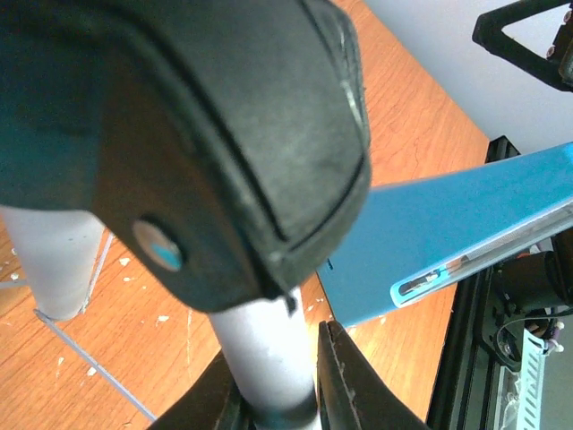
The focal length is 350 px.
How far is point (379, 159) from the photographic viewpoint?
0.416m

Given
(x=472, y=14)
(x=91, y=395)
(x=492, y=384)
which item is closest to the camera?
(x=91, y=395)

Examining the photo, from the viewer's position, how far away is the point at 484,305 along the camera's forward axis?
1.305 ft

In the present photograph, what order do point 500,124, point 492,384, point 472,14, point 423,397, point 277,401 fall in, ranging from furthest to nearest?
1. point 500,124
2. point 472,14
3. point 492,384
4. point 423,397
5. point 277,401

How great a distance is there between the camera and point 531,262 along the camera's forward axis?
0.402 meters

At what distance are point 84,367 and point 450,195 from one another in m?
0.245

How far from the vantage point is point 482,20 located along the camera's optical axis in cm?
21.0

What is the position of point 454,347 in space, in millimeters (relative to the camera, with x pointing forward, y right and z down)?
(364, 179, 137)

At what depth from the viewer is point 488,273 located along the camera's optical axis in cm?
42.7

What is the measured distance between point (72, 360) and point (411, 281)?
227 millimetres

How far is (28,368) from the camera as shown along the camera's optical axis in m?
0.190

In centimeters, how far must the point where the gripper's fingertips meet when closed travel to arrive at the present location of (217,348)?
16.8

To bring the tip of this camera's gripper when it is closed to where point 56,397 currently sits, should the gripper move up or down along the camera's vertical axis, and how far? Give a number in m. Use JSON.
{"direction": "down", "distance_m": 0.065}

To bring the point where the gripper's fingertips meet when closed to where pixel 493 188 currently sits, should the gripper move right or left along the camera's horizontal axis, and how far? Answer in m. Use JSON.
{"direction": "right", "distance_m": 0.121}

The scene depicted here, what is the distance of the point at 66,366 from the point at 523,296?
0.450 metres

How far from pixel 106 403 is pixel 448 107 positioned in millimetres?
588

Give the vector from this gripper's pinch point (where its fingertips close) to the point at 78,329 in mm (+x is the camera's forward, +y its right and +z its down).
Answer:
(112, -124, 33)

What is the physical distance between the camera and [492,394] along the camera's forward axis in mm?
363

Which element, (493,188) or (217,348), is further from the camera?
(217,348)

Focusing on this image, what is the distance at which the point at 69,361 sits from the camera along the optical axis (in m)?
0.200

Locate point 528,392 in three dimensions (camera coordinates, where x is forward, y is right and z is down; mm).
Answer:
(395, 279, 201)

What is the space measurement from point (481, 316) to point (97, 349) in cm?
38.1

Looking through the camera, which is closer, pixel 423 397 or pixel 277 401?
pixel 277 401

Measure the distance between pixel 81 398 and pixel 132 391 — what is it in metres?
0.026

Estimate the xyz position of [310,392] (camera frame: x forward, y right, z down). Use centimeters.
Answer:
(6.8, 0.5, 3.5)

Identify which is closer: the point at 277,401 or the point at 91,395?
the point at 277,401

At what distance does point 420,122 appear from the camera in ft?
1.634
